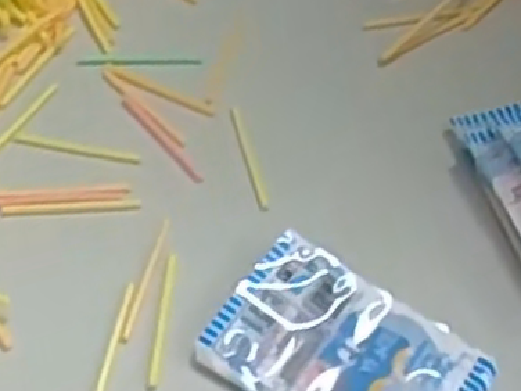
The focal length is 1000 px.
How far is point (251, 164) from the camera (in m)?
0.479
